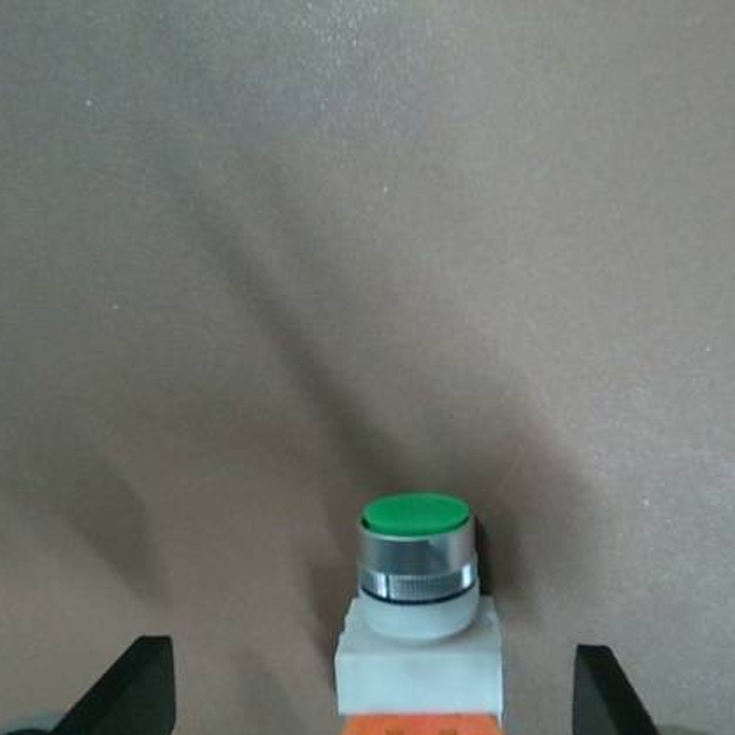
How far away from the fingertips is the white-bodied green-capped button near x=418, y=658? Give it in cm. A rough figure will do. Answer: 3 cm
